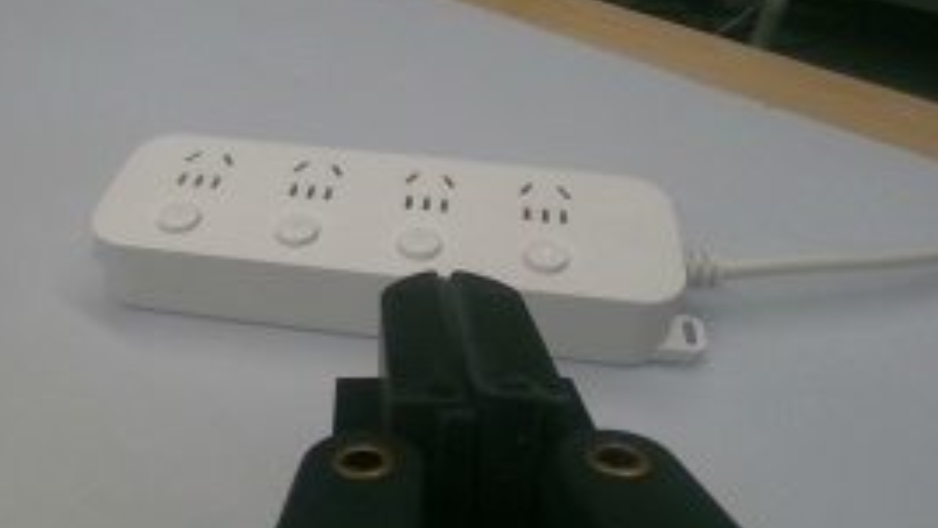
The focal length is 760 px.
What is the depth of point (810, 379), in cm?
25.3
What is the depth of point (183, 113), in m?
0.36
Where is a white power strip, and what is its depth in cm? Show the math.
Position in the image: (253, 229)
Endpoints: (95, 217), (684, 276)
Span in pixels = √((684 - 95)² + (276 - 217)²) = 592 px
Physical span ≈ 19.6 cm
Depth = focal length · physical span / span in pixels = 760 · 19.6 / 592 = 25.2 cm
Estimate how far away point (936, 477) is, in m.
0.23
